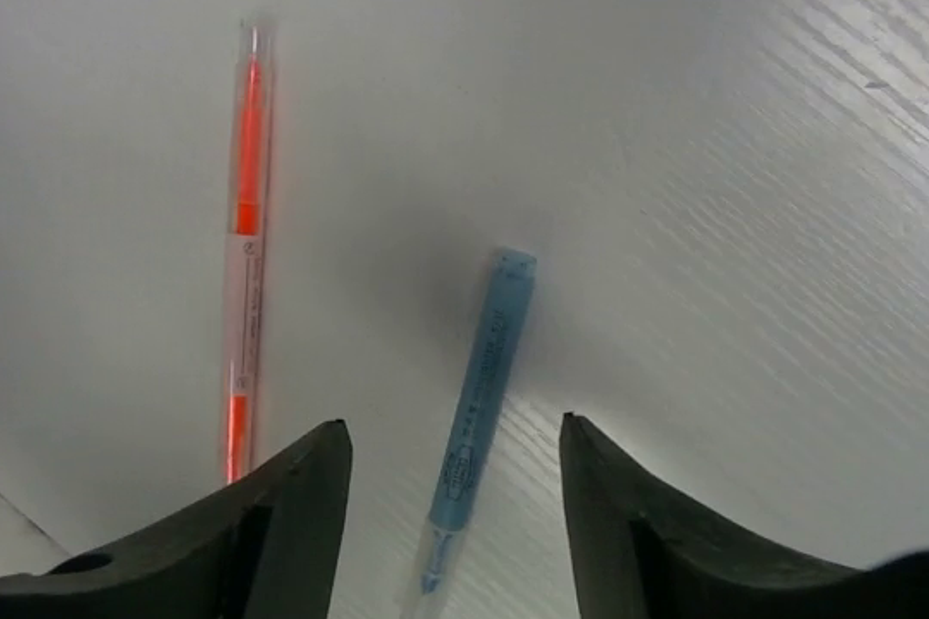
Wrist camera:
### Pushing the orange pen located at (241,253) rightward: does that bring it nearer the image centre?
yes

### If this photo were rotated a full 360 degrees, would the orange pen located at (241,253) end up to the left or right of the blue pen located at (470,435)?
left

